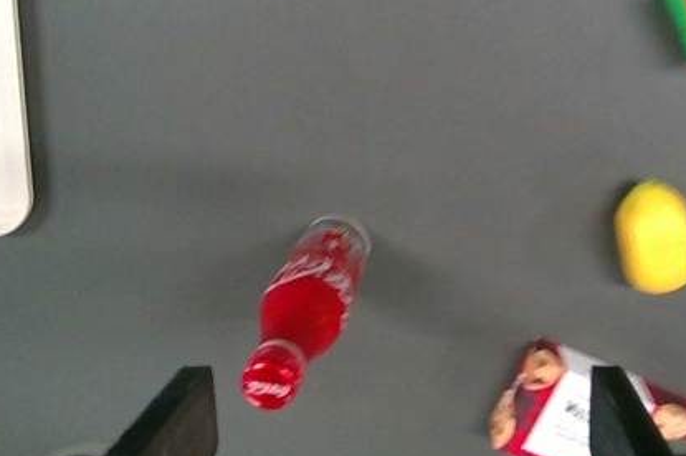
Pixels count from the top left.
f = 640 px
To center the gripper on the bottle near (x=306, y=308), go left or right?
Pretty sure it's left.
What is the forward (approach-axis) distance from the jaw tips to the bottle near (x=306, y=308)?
Estimated 20.3 centimeters.
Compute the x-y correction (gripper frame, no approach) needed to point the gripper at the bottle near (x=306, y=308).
The gripper should go 6.5 centimeters left and 5.8 centimeters down.
